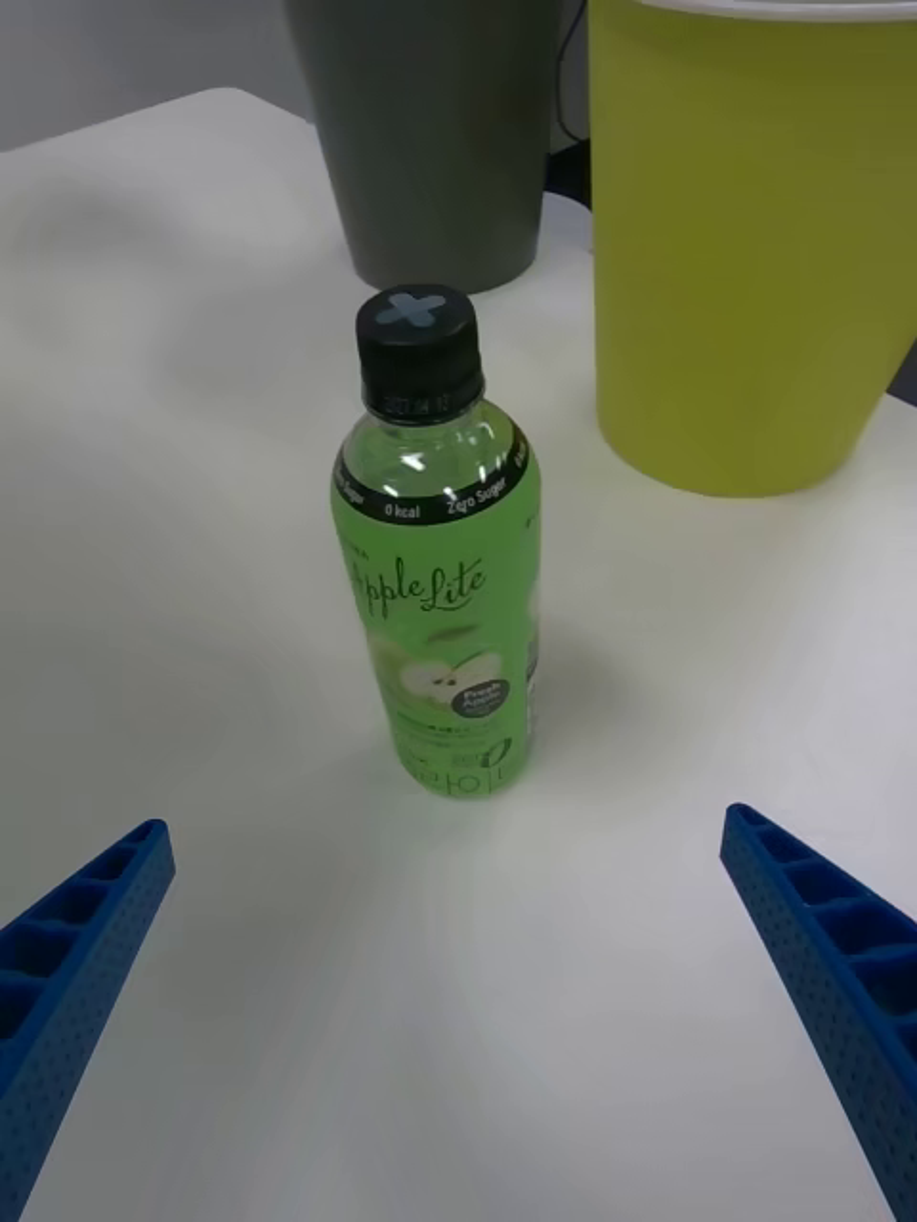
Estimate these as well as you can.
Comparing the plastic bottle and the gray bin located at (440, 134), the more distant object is the gray bin.
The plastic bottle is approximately six centimetres in width.
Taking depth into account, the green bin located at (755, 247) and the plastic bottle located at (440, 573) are twenty-two centimetres apart.
